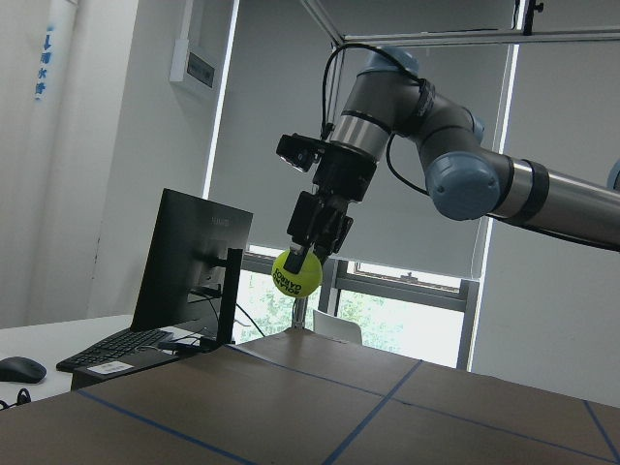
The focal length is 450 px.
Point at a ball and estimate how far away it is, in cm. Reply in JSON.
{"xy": [300, 285], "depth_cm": 60.6}
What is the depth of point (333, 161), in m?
0.586
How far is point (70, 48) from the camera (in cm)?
216.4
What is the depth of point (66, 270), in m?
2.156
